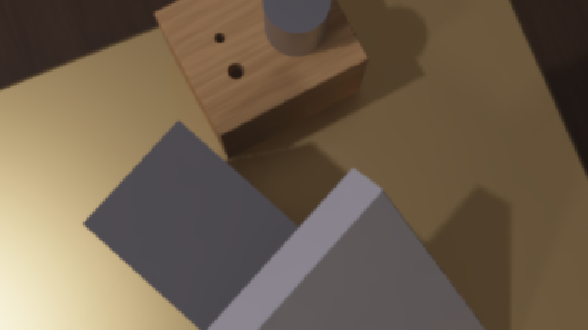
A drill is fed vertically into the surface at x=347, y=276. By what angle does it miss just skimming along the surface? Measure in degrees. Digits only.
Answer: 34
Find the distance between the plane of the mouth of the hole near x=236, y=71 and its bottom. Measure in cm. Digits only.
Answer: 1.5
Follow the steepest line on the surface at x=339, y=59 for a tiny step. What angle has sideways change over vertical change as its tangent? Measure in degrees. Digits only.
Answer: 90
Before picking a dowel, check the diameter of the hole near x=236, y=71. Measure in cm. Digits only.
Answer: 0.8
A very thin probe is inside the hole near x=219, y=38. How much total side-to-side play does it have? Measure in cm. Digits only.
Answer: 0.5
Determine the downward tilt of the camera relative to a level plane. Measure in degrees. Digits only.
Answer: 82
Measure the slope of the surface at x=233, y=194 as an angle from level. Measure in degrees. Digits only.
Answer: 0
